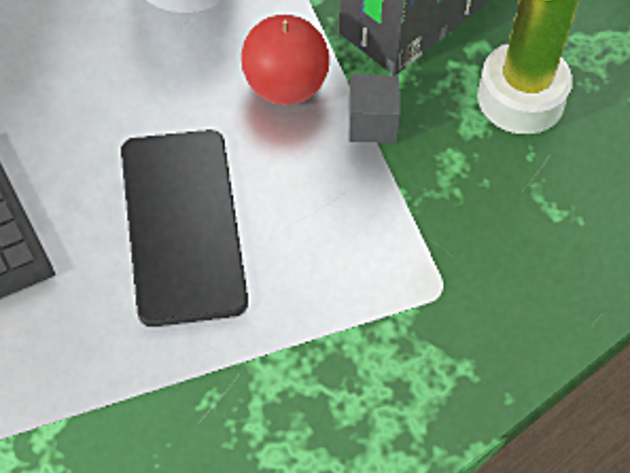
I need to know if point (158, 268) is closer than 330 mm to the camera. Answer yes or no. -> No.
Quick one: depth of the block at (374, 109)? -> Roughly 837 mm.
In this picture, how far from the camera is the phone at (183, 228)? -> 811 mm or so.
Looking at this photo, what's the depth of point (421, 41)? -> The camera is 896 mm from point (421, 41).
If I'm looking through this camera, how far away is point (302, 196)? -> Around 838 mm.
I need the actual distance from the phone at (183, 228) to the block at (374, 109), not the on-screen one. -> It's about 166 mm.
